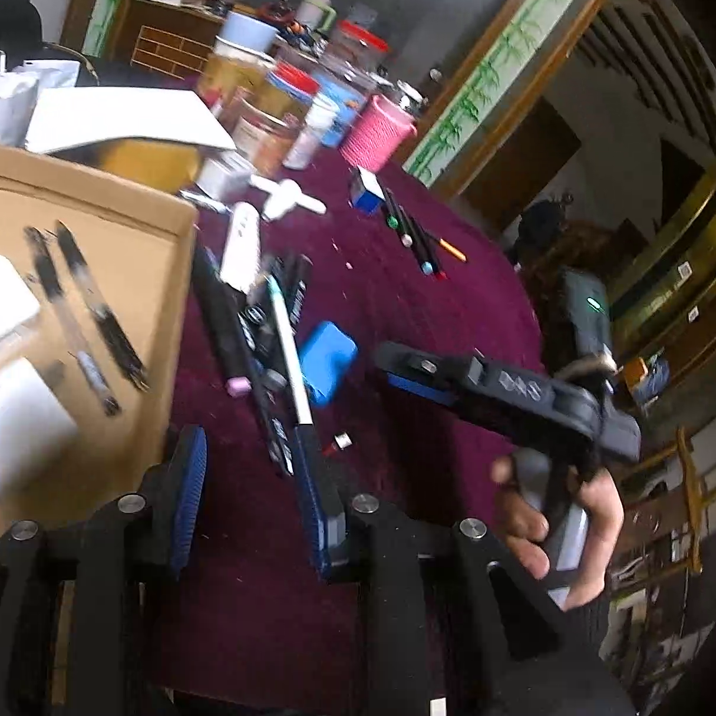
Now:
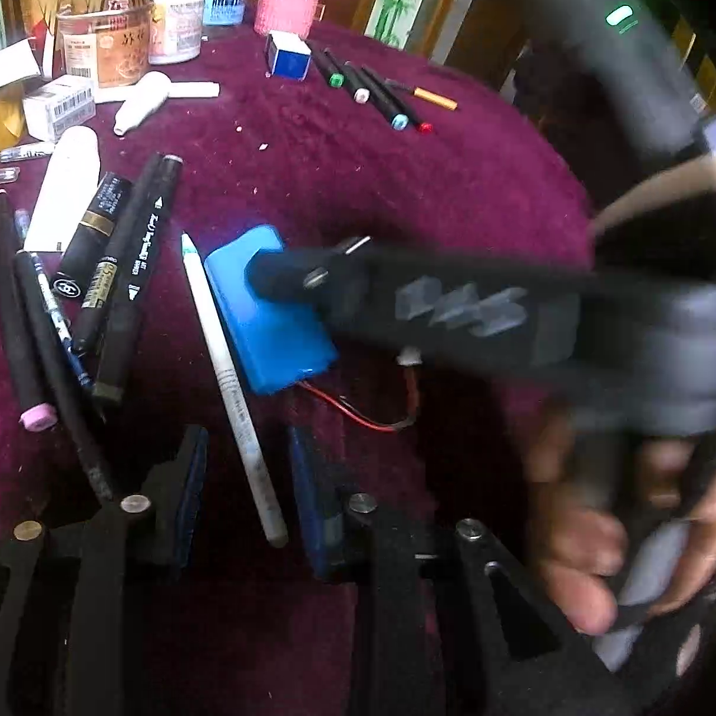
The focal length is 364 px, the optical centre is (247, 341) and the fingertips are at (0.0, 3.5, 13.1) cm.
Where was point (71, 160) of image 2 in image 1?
[244, 228]
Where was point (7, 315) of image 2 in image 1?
[220, 318]
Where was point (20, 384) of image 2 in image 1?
[229, 362]
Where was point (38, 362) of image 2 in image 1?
[242, 353]
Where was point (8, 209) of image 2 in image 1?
[201, 243]
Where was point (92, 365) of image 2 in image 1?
[269, 365]
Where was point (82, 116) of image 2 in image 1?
[240, 191]
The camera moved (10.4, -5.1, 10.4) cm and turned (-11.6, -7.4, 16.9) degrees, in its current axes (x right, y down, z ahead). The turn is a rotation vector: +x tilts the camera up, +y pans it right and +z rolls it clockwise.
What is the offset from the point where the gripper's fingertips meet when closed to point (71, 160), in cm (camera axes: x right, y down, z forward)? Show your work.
Match in image 1: (244, 228)
Lens distortion: too large to triangulate
Estimated depth: about 17.9 cm
Right of the camera: about -10.5 cm
Down from the camera: about -10.8 cm
From the fingertips = (right, down, depth) - fingertips = (-10.5, -10.8, 17.9) - (0.0, 3.5, 13.1) = (-10.5, -14.3, 4.8) cm
Would the fingertips close on that exact spot? no
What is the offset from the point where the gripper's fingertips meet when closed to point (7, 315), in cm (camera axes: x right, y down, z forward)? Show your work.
Match in image 1: (220, 318)
Lens distortion: too large to triangulate
Estimated depth: about 13.5 cm
Right of the camera: about -10.6 cm
Down from the camera: about -1.1 cm
From the fingertips = (right, down, depth) - fingertips = (-10.6, -1.1, 13.5) - (0.0, 3.5, 13.1) = (-10.6, -4.6, 0.4) cm
Would the fingertips close on that exact spot? no
